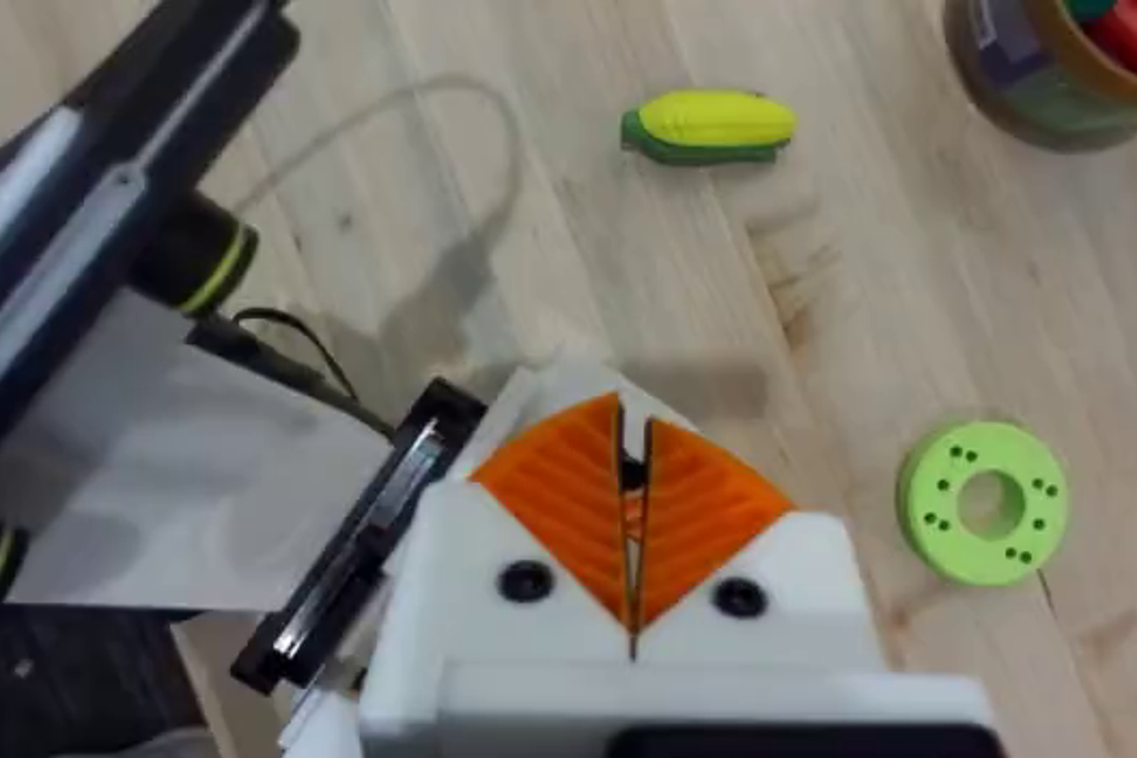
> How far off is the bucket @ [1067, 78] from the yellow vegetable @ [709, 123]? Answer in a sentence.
The Euclidean distance from the yellow vegetable to the bucket measures 166 mm.
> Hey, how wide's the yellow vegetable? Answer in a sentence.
The span of the yellow vegetable from edge to edge is 37 mm.
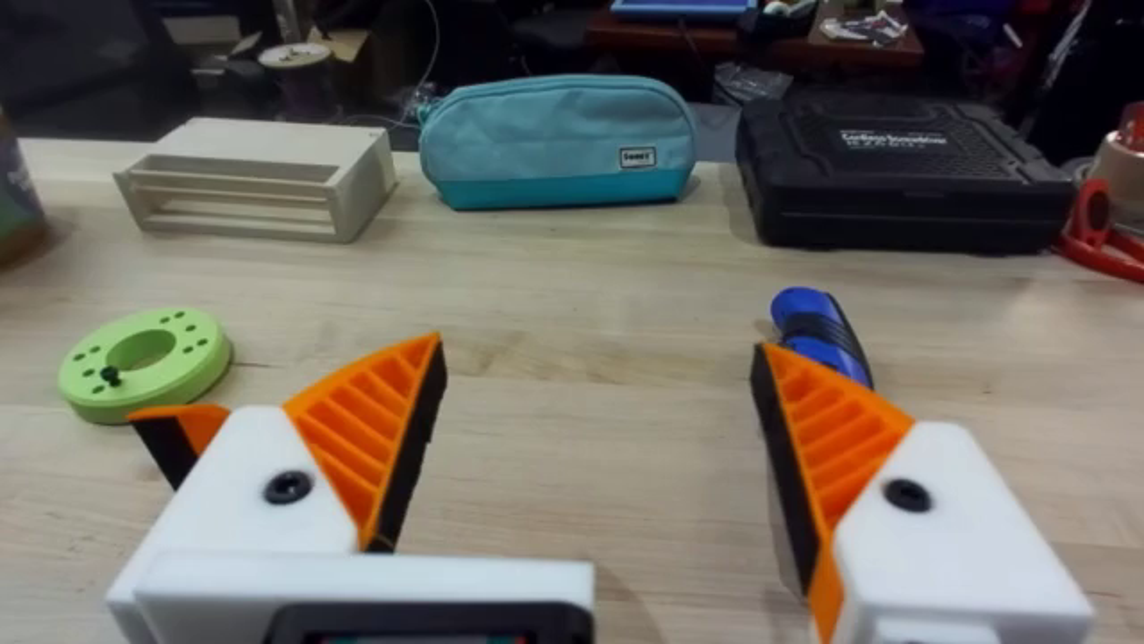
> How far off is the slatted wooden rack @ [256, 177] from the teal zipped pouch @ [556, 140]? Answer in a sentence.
The Euclidean distance from the teal zipped pouch to the slatted wooden rack measures 246 mm.
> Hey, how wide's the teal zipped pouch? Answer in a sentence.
The span of the teal zipped pouch from edge to edge is 108 mm.
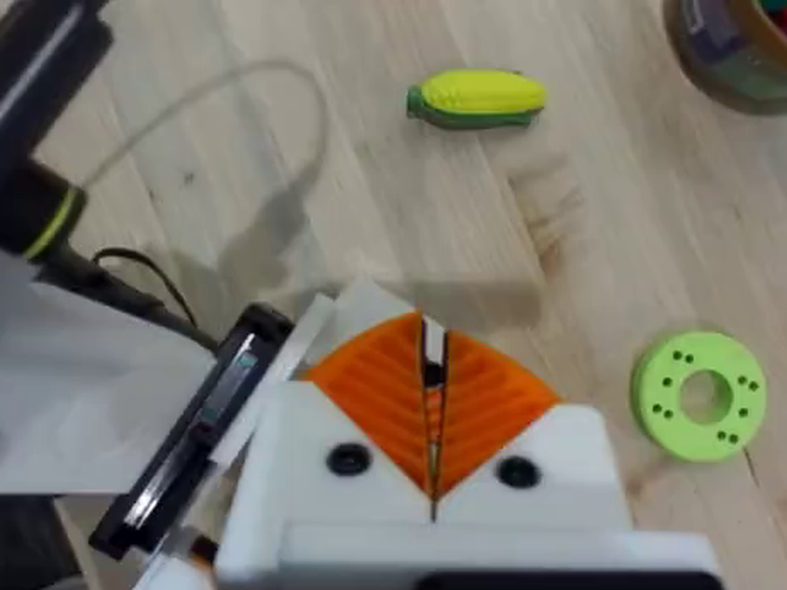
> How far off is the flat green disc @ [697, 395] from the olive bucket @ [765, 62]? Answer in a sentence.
The Euclidean distance from the olive bucket to the flat green disc measures 219 mm.
